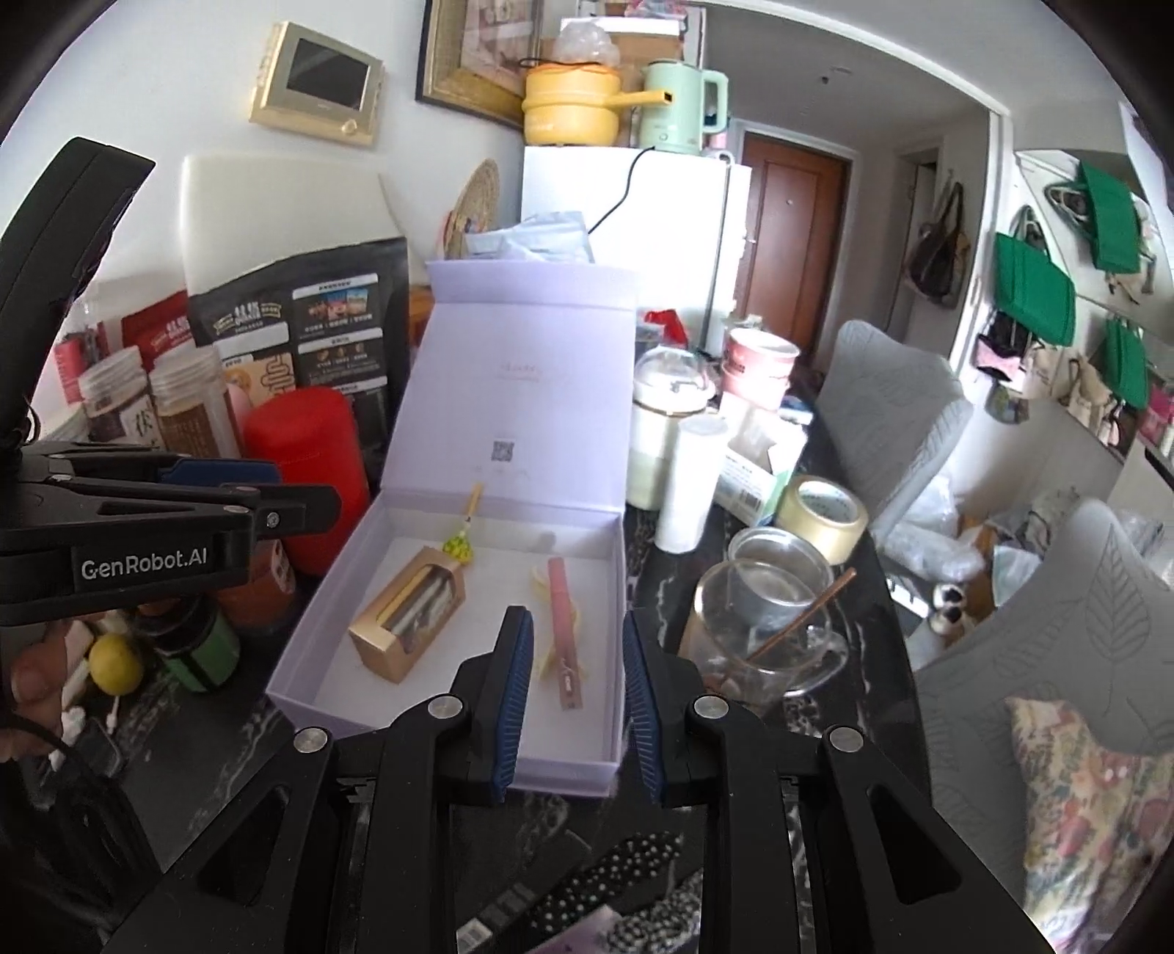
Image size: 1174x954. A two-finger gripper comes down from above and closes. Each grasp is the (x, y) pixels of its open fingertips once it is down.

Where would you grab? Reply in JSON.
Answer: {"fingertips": [[525, 636], [594, 643]]}

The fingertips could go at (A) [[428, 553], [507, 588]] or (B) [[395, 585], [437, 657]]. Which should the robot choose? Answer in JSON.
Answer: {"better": "B", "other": "slips"}

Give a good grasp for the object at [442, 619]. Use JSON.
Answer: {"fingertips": [[350, 644], [443, 644]]}

